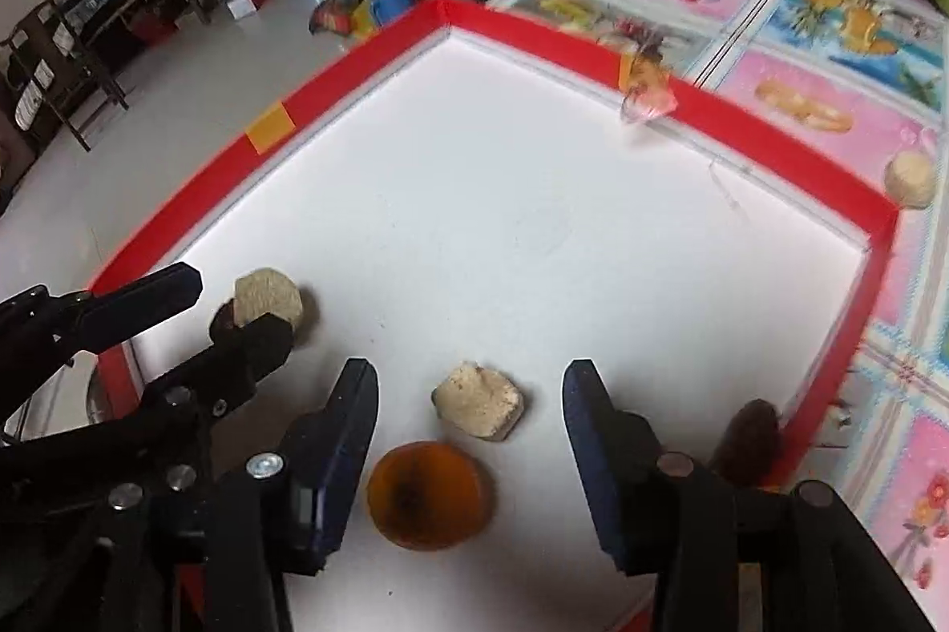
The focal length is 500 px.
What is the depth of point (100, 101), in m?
2.725
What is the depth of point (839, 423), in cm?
11.9
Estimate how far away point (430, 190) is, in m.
0.210
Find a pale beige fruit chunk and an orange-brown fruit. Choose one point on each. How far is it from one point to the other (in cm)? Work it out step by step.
Pale beige fruit chunk: at (477, 400), depth ≈ 13.9 cm
Orange-brown fruit: at (428, 494), depth ≈ 11.6 cm
Gap across the image ≈ 2.3 cm
Depth gap = 13.9 - 11.6 = 2.3 cm
Straight-line distance = sqrt(gap across the image^2 + depth gap^2) = sqrt(2.3^2 + 2.3^2) = 3.3 cm
